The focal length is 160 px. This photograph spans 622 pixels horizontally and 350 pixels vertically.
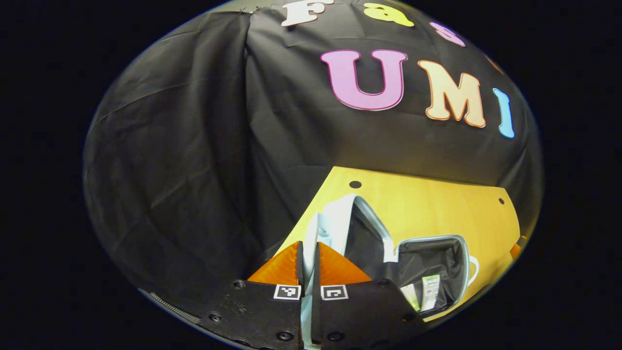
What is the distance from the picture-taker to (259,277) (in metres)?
0.074

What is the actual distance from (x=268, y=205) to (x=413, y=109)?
3.151 feet

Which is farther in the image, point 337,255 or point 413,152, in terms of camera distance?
point 413,152

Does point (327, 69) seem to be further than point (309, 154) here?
No

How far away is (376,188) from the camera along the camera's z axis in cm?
60.2

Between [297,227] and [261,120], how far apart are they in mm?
595

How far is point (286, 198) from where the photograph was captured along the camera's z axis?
1.001 metres

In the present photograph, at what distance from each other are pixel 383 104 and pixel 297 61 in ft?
1.352

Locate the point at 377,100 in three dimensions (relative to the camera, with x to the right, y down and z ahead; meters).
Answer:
(0.258, -0.345, 0.490)

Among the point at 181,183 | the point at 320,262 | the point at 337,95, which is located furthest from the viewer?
the point at 337,95

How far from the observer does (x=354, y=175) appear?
2.325ft

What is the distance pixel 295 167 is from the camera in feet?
2.815

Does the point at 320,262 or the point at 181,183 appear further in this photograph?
the point at 181,183

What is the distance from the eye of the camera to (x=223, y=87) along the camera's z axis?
46.5 cm

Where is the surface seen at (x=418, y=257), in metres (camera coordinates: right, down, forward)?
(0.294, 0.245, 0.295)

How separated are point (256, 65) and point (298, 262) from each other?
851mm

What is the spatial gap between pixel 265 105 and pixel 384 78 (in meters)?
0.557

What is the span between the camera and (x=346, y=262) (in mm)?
95

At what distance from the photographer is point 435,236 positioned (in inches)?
11.22

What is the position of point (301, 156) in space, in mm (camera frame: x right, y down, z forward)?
(-54, -135, 821)

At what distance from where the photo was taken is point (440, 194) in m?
0.493

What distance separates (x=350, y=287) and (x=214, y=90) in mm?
722

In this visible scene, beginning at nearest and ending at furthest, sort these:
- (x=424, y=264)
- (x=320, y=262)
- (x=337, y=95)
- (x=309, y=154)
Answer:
(x=320, y=262)
(x=424, y=264)
(x=337, y=95)
(x=309, y=154)
